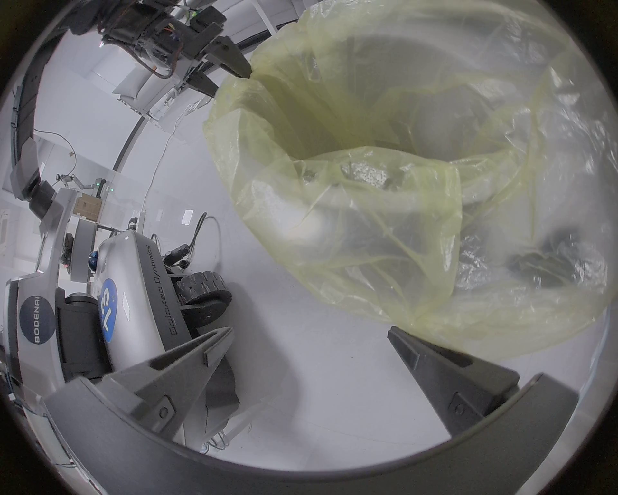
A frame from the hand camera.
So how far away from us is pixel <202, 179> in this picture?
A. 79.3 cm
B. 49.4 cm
B.
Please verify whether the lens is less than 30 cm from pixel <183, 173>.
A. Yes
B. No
B.
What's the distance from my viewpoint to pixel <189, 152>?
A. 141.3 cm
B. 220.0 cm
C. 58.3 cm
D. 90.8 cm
C.
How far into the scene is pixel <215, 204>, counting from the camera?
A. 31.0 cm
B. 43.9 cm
B.
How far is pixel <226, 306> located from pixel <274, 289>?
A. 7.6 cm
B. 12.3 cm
B.
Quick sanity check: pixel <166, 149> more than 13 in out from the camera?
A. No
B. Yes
B.
